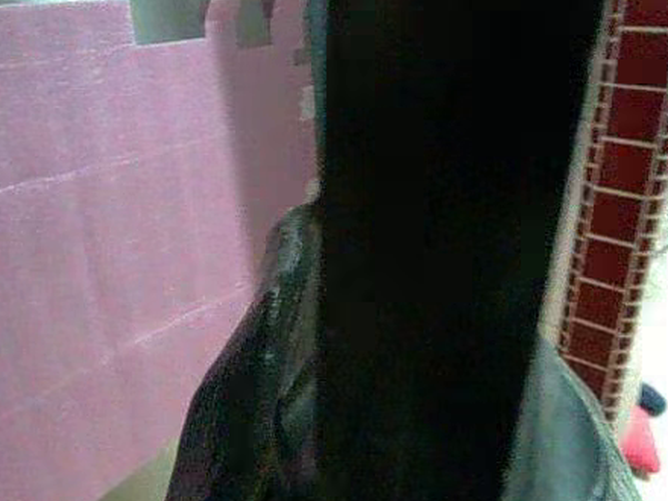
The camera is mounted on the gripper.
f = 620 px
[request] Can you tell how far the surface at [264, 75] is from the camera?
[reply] 23.8 in
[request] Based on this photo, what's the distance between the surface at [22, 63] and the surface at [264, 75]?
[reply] 9.4 in
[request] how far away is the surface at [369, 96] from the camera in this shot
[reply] 2.2 in
